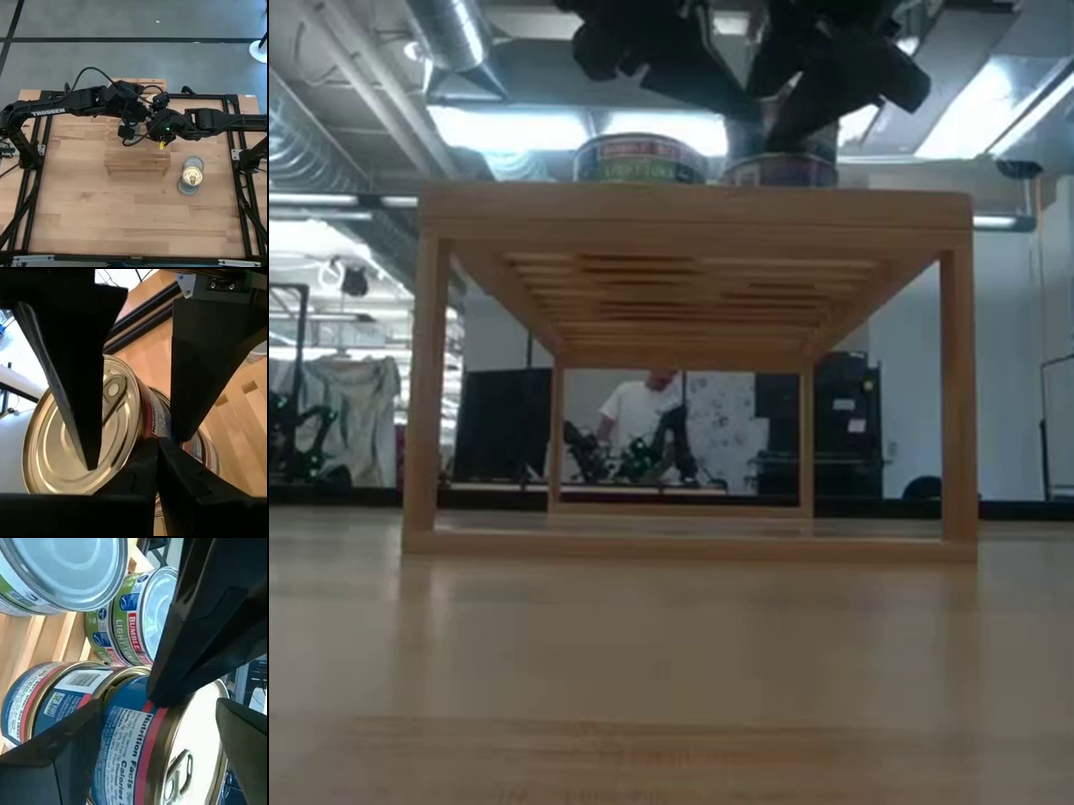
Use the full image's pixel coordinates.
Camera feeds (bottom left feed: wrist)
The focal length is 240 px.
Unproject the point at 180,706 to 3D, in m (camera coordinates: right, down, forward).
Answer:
(0.019, 0.015, 0.099)

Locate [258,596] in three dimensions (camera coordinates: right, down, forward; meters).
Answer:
(0.042, -0.025, 0.081)

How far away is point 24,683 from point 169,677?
4.15 inches

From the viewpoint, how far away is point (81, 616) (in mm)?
209

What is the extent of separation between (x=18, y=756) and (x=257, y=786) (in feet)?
0.233

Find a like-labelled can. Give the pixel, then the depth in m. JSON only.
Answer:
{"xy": [41, 705], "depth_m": 0.135}

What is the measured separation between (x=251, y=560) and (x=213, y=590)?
12 millimetres

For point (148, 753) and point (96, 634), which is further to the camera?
point (96, 634)

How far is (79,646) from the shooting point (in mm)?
211

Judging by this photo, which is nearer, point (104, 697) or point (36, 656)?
point (104, 697)

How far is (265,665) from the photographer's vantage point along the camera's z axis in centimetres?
285.2

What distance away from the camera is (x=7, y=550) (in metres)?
0.096

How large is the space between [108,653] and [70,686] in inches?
3.37

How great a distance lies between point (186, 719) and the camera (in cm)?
10.6

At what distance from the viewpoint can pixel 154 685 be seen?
3.76 inches

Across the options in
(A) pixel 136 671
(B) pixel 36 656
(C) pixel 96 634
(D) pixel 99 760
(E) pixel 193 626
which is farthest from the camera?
(C) pixel 96 634

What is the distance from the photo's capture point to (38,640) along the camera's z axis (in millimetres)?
179

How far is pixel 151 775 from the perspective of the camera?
0.304 ft
